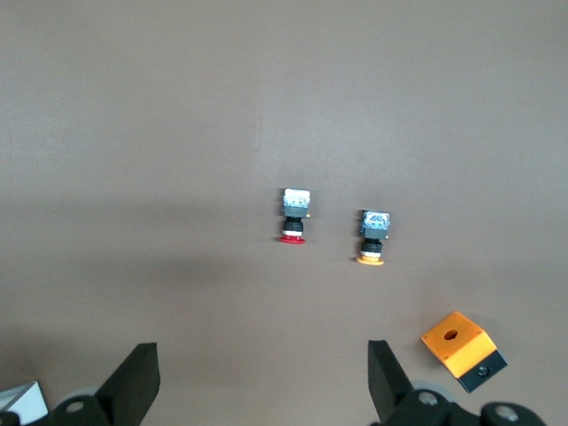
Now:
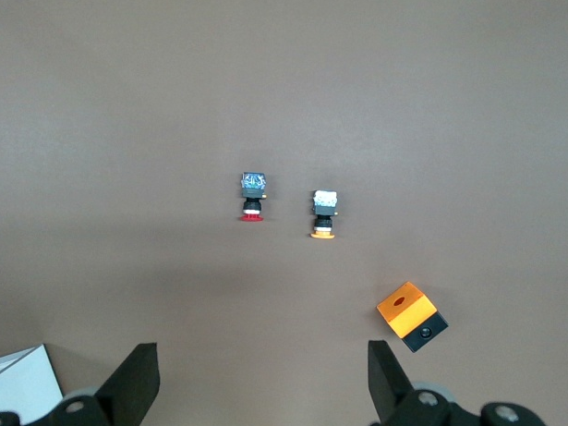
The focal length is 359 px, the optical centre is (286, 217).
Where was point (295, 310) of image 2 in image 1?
[333, 341]
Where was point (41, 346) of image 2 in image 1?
[35, 385]
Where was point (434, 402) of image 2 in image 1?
on the gripper
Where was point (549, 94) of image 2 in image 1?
out of view
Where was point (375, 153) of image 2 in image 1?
[429, 171]
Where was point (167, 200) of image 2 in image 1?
[193, 217]
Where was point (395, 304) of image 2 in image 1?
[446, 338]
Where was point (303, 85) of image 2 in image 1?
[355, 91]
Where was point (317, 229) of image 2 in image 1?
[364, 254]
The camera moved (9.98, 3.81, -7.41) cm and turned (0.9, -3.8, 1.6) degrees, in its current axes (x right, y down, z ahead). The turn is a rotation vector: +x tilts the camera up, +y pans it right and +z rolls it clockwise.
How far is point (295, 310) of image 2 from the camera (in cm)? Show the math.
Same point in image 1: (333, 341)
Lens distortion: small
Corrected for the turn = (333, 341) rotated by (-0.9, 3.8, -1.6) degrees = (361, 347)
Shift in x = 361 - 295 = 66 px
Pixels from centre = 361 - 286 = 75 px
Depth = (focal length · move right - pixels from centre · move ahead) / shift = (359 · 9.98 - 75 · (-7.41)) / 66 = (3582.82 - (-555.75)) / 66 = 4138.57 / 66 = 62.7 cm
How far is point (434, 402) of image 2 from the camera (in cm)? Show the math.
Same point in image 1: it moves with the camera, so can't triangulate
Depth by eye ≈ 10.1 cm
